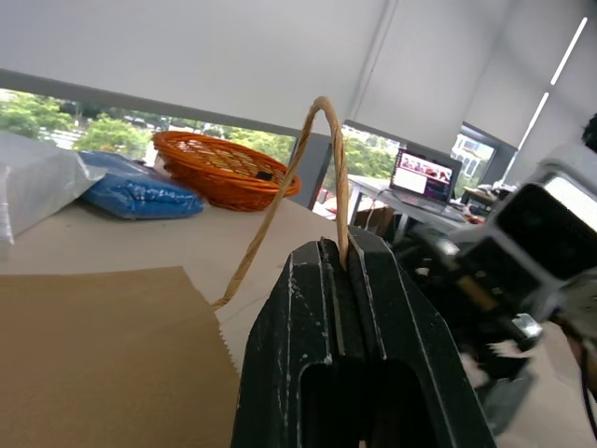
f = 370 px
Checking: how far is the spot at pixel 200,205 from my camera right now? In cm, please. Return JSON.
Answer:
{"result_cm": 52.8}
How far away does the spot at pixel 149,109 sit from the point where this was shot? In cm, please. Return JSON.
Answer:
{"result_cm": 77.1}
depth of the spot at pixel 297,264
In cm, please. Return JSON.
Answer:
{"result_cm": 7.4}
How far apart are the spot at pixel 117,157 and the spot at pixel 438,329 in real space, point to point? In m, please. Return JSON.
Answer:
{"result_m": 0.557}
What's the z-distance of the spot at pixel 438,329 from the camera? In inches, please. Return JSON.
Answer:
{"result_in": 2.4}
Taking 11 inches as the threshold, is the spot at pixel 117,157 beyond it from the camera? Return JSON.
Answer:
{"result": true}
